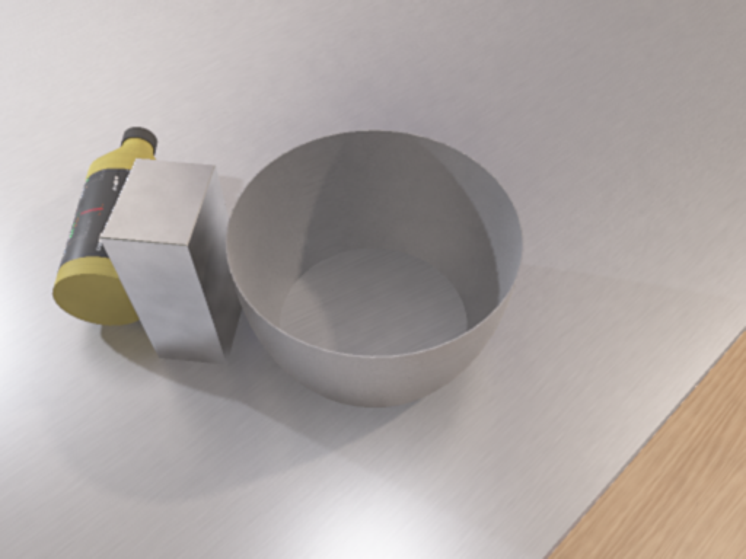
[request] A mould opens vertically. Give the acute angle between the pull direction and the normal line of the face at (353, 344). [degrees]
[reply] 0°.
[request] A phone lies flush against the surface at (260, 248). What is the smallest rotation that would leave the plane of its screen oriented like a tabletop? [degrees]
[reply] 79°.
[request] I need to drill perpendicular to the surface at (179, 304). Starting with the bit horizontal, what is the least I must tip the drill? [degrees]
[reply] 0°.
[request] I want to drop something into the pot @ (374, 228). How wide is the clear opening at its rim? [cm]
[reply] 19.1 cm.
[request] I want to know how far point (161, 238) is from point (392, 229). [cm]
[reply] 21.8 cm.
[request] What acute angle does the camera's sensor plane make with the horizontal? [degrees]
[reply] 37°.
